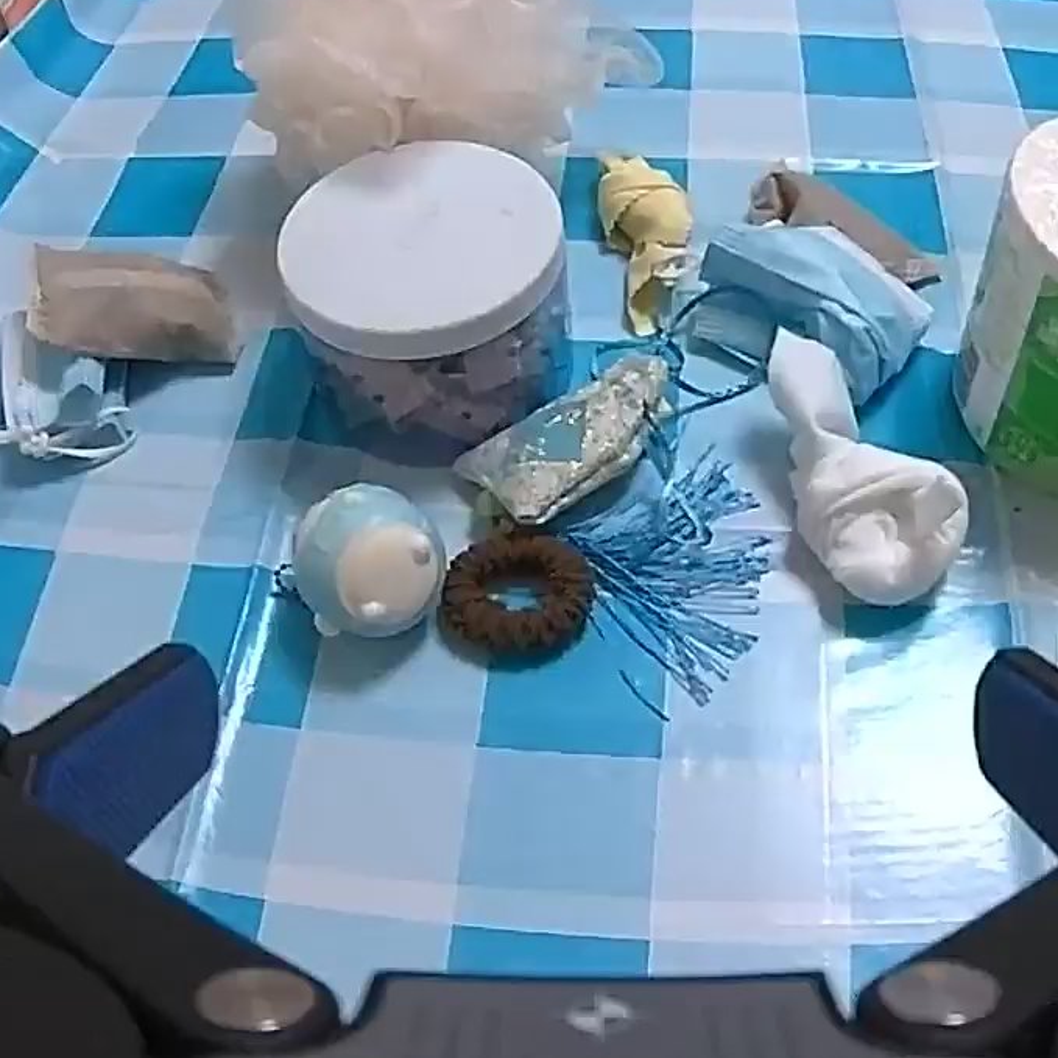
How far should the jaws open to grab the brown hair scrunchie?
About 1.8 inches.

Does the small blue toy at [363, 555] measure less than 0.88 inches from side to side?
No.

What's the range from the camera to the small blue toy at [363, 555]?
About 13.0 inches.

